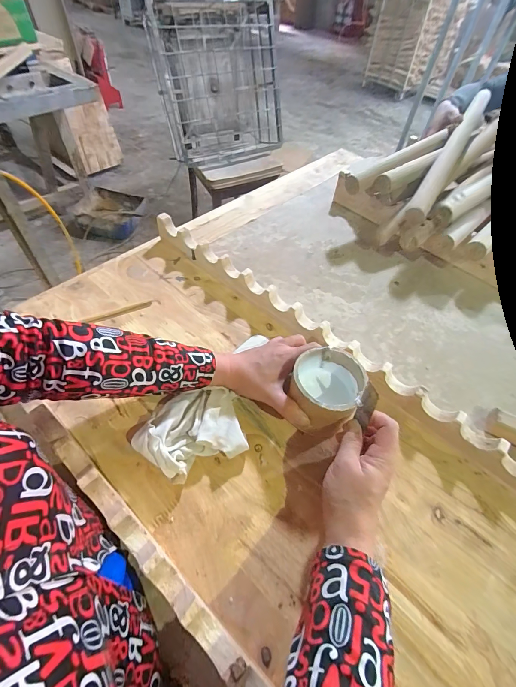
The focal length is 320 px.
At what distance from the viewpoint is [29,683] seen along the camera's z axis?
0.484 feet

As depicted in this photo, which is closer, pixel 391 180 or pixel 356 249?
pixel 391 180

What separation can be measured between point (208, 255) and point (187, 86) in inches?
60.86

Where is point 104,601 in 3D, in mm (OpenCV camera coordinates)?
(-110, 185, 231)

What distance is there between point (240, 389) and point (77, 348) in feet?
0.60

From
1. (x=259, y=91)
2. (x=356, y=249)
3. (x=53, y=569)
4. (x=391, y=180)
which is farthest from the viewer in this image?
(x=259, y=91)

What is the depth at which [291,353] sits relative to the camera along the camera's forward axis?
1.333 feet

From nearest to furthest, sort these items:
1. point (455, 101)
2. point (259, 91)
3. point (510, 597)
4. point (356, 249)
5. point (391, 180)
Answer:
1. point (510, 597)
2. point (391, 180)
3. point (356, 249)
4. point (455, 101)
5. point (259, 91)

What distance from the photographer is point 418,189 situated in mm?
625

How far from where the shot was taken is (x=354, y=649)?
216 mm

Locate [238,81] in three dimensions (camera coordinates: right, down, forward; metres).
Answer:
(-0.107, -1.471, 1.813)

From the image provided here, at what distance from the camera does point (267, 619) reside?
298 millimetres

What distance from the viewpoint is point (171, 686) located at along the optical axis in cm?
31.2

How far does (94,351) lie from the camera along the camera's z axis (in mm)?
316

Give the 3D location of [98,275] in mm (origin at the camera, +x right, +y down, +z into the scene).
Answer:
(-271, -115, 548)

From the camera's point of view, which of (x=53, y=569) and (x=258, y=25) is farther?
(x=258, y=25)

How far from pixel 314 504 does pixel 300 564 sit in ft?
0.19

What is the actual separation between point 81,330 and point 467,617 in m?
0.46

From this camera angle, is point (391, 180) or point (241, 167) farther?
point (241, 167)

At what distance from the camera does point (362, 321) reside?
0.56m

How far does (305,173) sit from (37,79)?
1.57m

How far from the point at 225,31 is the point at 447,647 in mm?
2324

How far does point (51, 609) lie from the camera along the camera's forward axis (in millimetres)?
181
